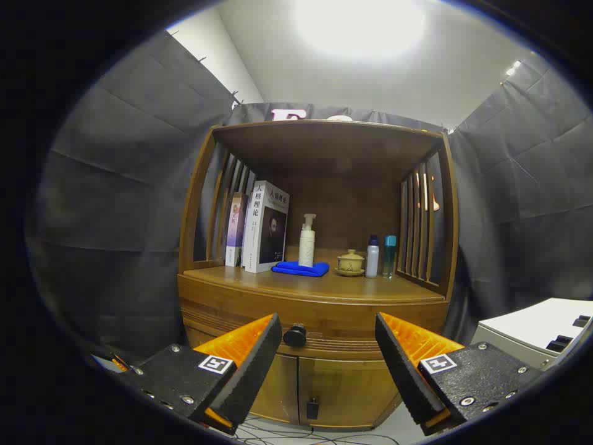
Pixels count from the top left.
The z-distance from the camera to the pump bottle at (307,240) is 23.3 inches.
Relative to the camera, the spot at pixel (412,314) sits at a depth of 10.9 inches.
Between the knob stand books at (264,226) and the countertop at (310,285), the one that comes first in depth is the countertop.
A straight line from the pump bottle at (307,240) to the knob stand books at (264,226) would be 5.6 inches long.
The scene depth at the wooden cabinet at (317,309) is 12.2 inches.
Measured from the camera, the lidded cup at (351,262) is 21.2 inches away.
The range from the camera to the spot at pixel (221,115) is 49.0 inches.
The lidded cup at (351,262) lies at a distance from the countertop at (310,285) of about 7.3 inches.
